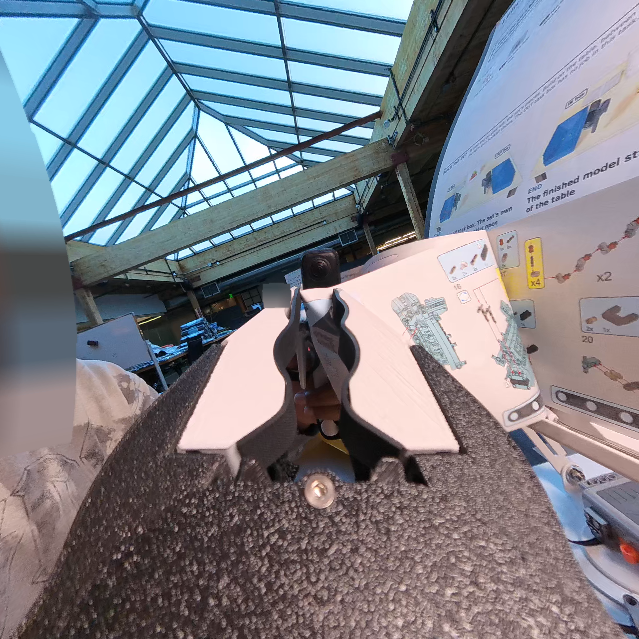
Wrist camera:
d(the folded glossy page at 432,311, the spot at pixel 193,538) = 149mm
d(the spot at pixel 493,176, the spot at pixel 329,462) = 454mm
d(the spot at pixel 398,368, the spot at pixel 322,609) = 60mm
d(the spot at pixel 50,75, the spot at pixel 177,8) = 2188mm
the spot at pixel 398,368 depth value = 86mm
distance camera to the folded glossy page at 432,311 = 158mm
the spot at pixel 177,8 camera depth = 4153mm
